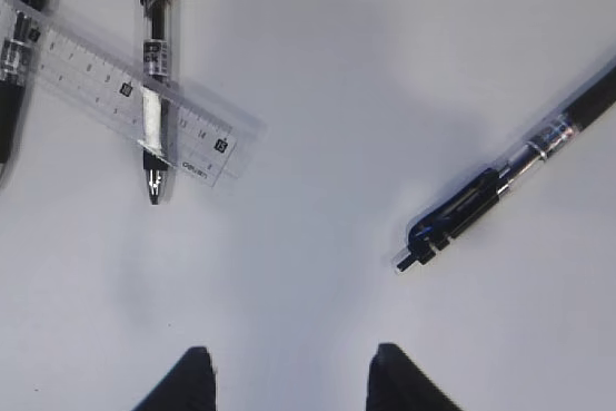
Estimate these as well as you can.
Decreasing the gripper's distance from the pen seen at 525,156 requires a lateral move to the right.
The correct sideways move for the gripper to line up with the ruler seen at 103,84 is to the left.
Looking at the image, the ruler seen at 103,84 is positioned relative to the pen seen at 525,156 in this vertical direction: up.
